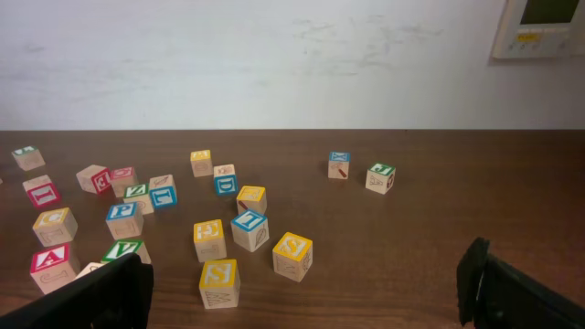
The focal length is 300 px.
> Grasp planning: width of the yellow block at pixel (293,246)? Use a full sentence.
The estimated width of the yellow block at pixel (293,246) is 3.0 cm.
